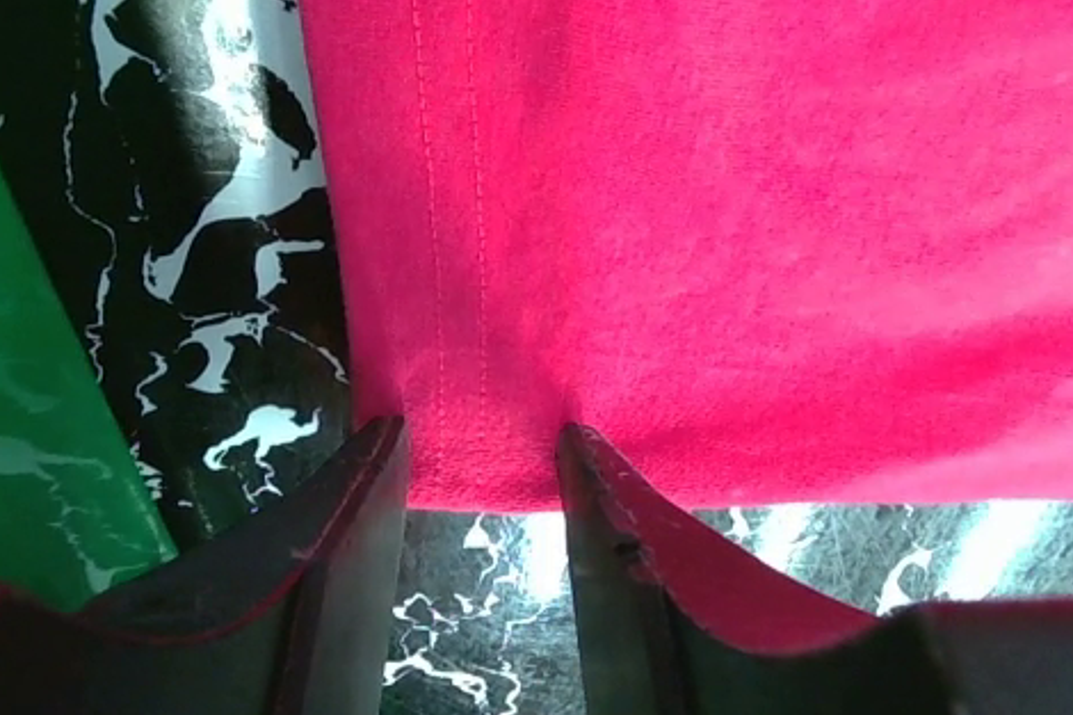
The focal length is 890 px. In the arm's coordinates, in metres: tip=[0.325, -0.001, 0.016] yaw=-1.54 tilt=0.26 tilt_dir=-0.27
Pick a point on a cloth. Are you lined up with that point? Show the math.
Cloth: at (768, 108)
Spot straight below the gripper: (478, 443)
Gap right in the image ≈ 0.040 m
Gap up in the image ≈ 0.057 m
Image right, in the arm's axes = (cos(yaw), sin(yaw)) = (cos(-1.54), sin(-1.54)) = (0.031, -1.000)
Image up, in the arm's axes = (-sin(yaw), cos(yaw)) = (1.000, 0.031)
Move = gap right × image right + gap up × image up = 0.040 × (0.031, -1.000) + 0.057 × (1.000, 0.031) = (0.058, -0.038) m
New position = tip + move = (0.325, -0.001) + (0.058, -0.038) = (0.383, -0.039) m
Distance to move = √(0.058² + (-0.038)²) = 0.069 m
Lined up (within 0.02 m)? 0.069 ≥ 0.02, so no
